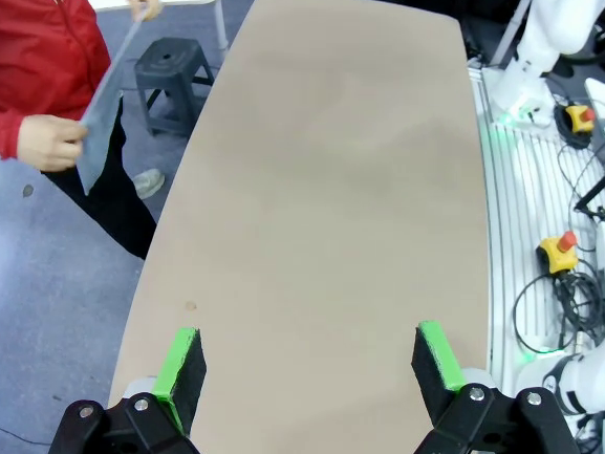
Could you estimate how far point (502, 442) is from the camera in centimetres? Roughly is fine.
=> 9
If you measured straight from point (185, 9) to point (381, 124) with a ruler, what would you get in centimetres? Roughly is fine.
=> 232
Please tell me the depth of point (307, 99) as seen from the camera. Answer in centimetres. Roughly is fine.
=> 79
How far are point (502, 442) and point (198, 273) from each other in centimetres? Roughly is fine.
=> 58
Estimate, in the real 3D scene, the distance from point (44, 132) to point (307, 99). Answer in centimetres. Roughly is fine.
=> 53
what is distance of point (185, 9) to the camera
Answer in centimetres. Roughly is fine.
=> 235
